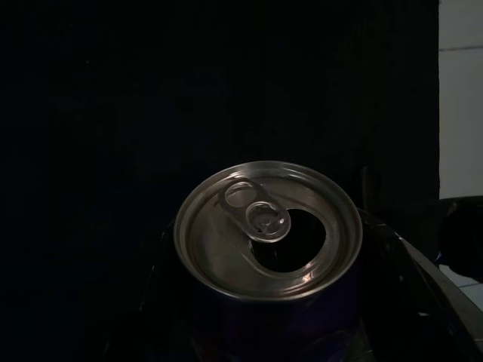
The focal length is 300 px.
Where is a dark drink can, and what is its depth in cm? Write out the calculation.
Location: (267, 234)
Edges: (181, 261), (355, 261)
Size in the image = 355 - 181 = 174 px
True size ≈ 4.1 cm
Distance from the camera = focal length · true size / size in the image = 300 · 4.1 / 174 = 7.1 cm
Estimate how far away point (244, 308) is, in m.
0.067
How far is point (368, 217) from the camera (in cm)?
8.3
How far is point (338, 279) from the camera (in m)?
0.068
